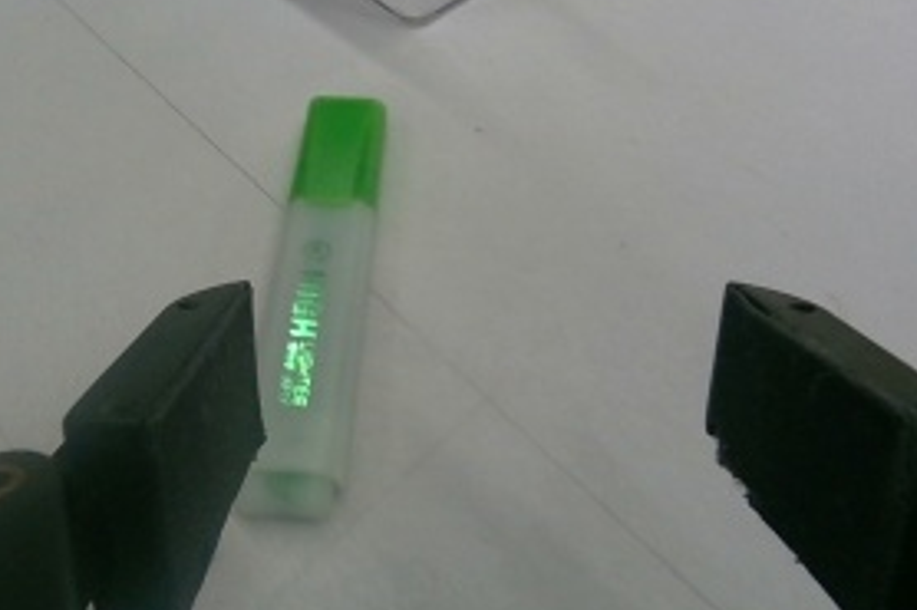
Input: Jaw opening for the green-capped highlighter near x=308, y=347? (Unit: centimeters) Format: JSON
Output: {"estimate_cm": 2.3}
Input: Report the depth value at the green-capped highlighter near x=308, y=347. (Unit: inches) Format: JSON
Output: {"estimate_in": 6.7}
